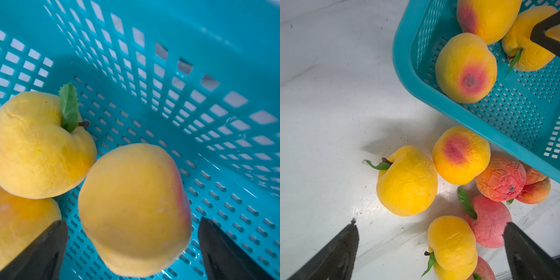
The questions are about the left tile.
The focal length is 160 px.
fingertips to the blush-edged peach at <134, 208>, full move in tool frame pls
In millimetres, please. Roughly is fine.
Right: 0 millimeters, up: 18 millimeters and back: 1 millimeter.
